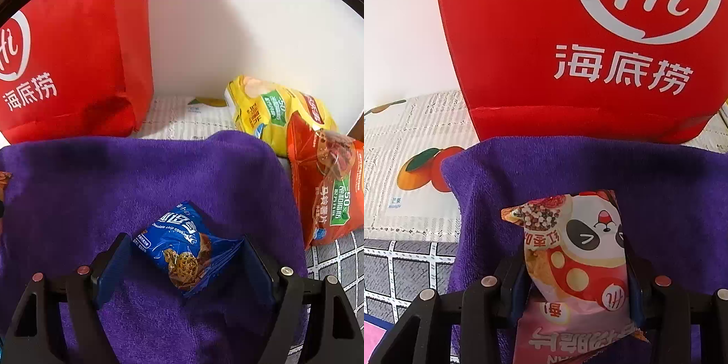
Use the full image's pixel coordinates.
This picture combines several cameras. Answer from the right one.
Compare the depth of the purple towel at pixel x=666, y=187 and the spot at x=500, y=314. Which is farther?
The purple towel at pixel x=666, y=187
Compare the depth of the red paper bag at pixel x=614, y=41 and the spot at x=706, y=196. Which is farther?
The spot at x=706, y=196
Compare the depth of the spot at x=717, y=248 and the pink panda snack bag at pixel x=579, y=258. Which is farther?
The spot at x=717, y=248
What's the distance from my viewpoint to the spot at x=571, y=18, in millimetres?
90 millimetres
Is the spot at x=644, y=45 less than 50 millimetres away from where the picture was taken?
No
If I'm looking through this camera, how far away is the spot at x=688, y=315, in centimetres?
4.7 centimetres
